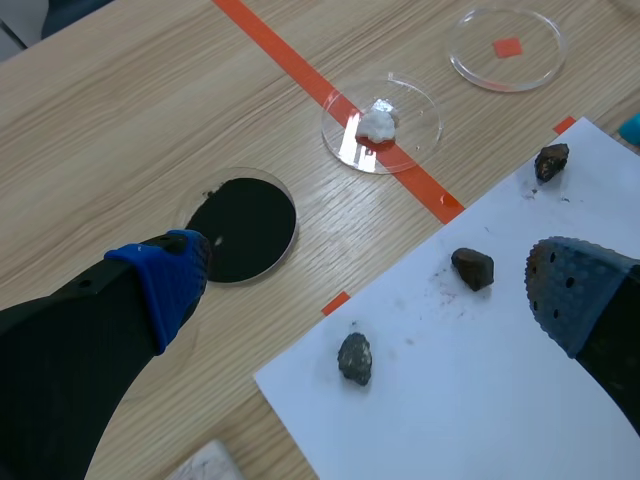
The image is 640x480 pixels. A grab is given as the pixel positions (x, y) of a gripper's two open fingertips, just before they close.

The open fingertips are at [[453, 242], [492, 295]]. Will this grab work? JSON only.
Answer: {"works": true}

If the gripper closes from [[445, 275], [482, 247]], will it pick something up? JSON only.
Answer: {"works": true}

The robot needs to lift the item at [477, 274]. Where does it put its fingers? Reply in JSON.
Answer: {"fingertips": [[445, 285], [496, 252]]}

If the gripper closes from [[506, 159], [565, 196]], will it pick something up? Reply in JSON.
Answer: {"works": false, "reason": "slips"}

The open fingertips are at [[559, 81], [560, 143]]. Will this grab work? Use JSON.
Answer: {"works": false, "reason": "misses"}

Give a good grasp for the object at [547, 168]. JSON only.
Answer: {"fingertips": [[518, 162], [576, 172]]}

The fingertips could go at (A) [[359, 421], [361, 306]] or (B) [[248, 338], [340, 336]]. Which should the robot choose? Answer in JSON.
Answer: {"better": "A", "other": "finger_hits_object"}

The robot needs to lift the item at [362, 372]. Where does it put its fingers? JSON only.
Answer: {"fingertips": [[321, 359], [389, 362]]}

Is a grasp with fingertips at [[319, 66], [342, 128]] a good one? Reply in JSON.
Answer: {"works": false, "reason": "misses"}

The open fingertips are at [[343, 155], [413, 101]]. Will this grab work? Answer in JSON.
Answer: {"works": true}

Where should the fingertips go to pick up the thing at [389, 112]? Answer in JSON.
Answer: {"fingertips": [[343, 125], [409, 127]]}

